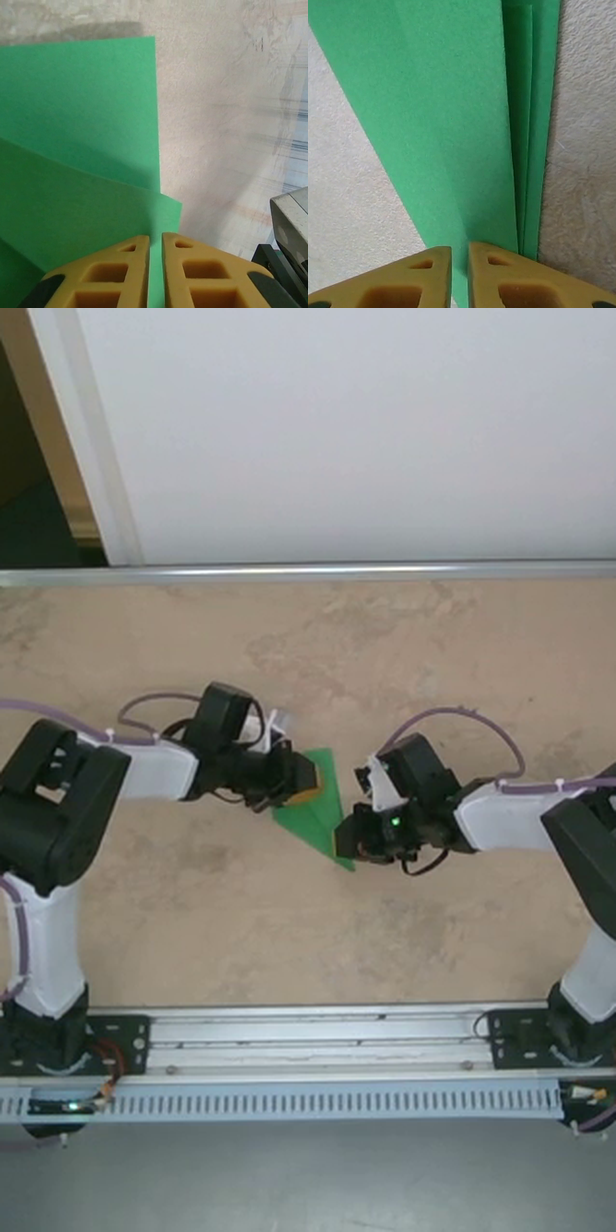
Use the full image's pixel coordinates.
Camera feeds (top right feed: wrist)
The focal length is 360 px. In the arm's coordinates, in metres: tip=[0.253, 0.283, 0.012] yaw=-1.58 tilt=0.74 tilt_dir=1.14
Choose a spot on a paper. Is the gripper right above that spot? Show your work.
Paper: pixel (444, 95)
Spot straight below the gripper: (470, 256)
Offset right in the image ≈ -0.002 m
Offset up in the image ≈ 0.043 m
Image right, in the arm's axes = (cos(yaw), sin(yaw)) = (cos(-1.58), sin(-1.58)) = (-0.009, -1.000)
Image up, in the arm's axes = (-sin(yaw), cos(yaw)) = (1.000, -0.009)
Move = offset right × image right + offset up × image up = -0.002 × (-0.009, -1.000) + 0.043 × (1.000, -0.009) = (0.043, 0.002) m
New position = tip + move = (0.253, 0.283) + (0.043, 0.002) = (0.296, 0.285) m
Distance to move = √(0.043² + 0.002²) = 0.043 m
Lined up (within 0.02 m)? 0.043 ≥ 0.02, so no
